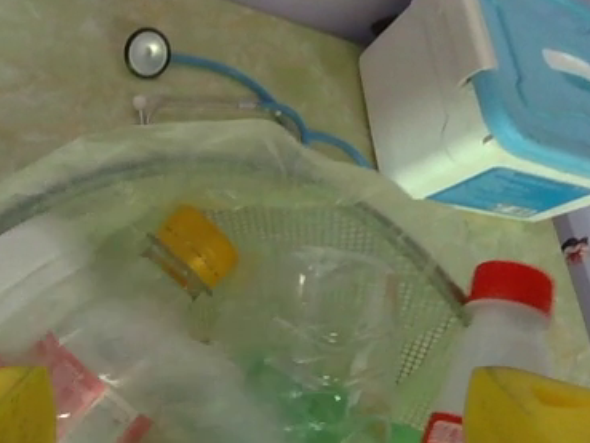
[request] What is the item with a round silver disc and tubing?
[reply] A stethoscope.
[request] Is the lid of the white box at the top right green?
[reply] No, the lid is blue.
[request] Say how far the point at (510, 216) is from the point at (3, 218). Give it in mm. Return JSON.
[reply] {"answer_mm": 719}
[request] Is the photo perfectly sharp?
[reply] No, it's somewhat blurry.
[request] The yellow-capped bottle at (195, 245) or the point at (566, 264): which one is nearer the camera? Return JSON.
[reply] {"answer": "yellow-capped bottle at (195, 245)"}
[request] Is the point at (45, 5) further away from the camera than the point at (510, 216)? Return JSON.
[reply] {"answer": false}
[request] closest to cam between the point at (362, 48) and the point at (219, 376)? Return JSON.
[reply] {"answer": "point at (219, 376)"}
